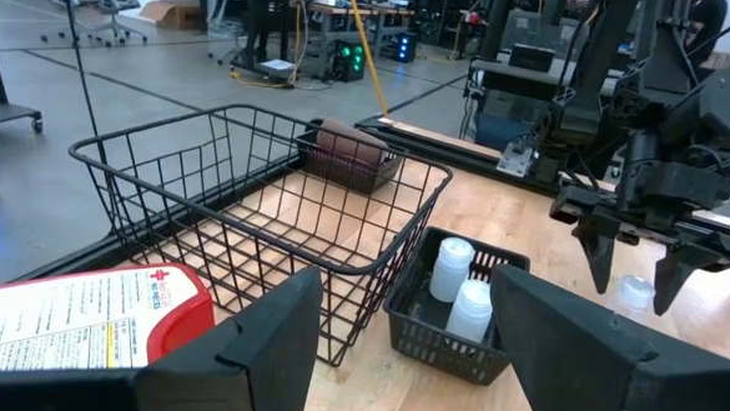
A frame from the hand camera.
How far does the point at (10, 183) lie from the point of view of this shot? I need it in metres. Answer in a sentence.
Relative to the camera, the point at (10, 183) sits at a depth of 2.061 m.
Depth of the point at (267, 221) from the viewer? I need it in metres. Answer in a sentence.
From the lens, the point at (267, 221) is about 0.513 m away.
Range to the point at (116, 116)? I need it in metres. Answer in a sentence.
Along the camera's viewing axis, the point at (116, 116) is 3.067 m out.
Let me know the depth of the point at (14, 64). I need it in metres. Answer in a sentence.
The point at (14, 64) appears at a camera distance of 3.663 m.
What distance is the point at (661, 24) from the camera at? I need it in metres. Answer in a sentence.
Seen from the camera, the point at (661, 24) lies at a depth of 0.468 m.
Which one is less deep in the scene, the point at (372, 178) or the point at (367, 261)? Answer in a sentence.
Comparing the point at (372, 178) with the point at (367, 261), the nearer to the camera is the point at (367, 261).
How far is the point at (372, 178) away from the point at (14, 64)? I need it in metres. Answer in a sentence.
The distance separating the point at (372, 178) and the point at (14, 64) is roughly 4.587 m.
